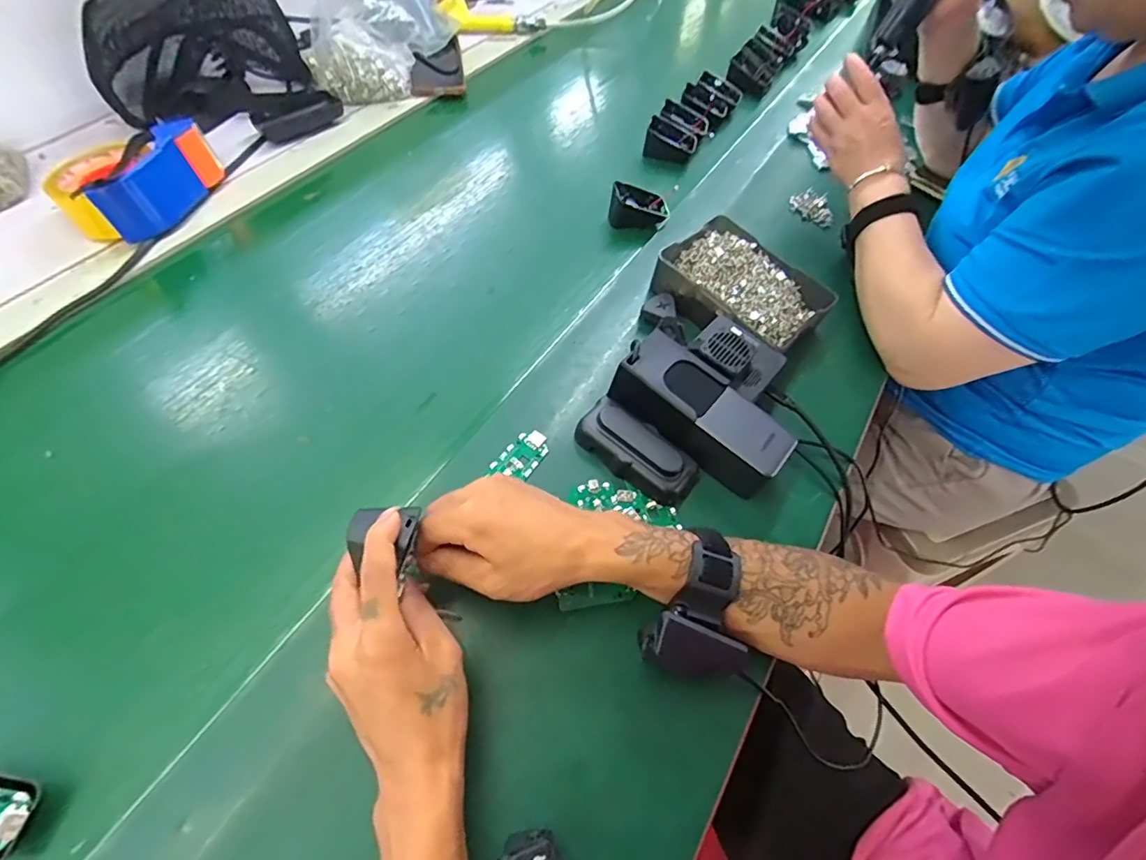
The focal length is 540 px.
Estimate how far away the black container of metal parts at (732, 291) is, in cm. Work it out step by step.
Edge pixels: (672, 243), (802, 334)
Actual size ≈ 16.8 cm
Apparent size = √((802 - 672)² + (334 - 243)²) = 159 px
Distance = focal length · actual size / apparent size = 540 · 16.8 / 159 = 57.1 cm
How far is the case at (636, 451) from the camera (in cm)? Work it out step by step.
Edge pixels: (582, 417), (691, 490)
Actual size ≈ 11.2 cm
Apparent size = √((691 - 582)² + (490 - 417)²) = 131 px
Distance = focal length · actual size / apparent size = 540 · 11.2 / 131 = 46.2 cm
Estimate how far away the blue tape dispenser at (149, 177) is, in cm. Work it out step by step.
Edge pixels: (68, 218), (213, 151)
Actual size ≈ 17.3 cm
Apparent size = √((213 - 68)² + (218 - 151)²) = 160 px
Distance = focal length · actual size / apparent size = 540 · 17.3 / 160 = 58.4 cm
